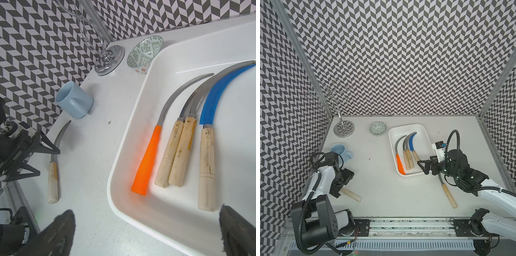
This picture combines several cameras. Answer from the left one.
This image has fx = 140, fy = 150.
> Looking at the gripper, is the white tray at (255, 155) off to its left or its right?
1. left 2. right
2. right
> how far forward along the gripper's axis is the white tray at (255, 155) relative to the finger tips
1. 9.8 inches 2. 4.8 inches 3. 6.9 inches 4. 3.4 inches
2. 4.8 inches
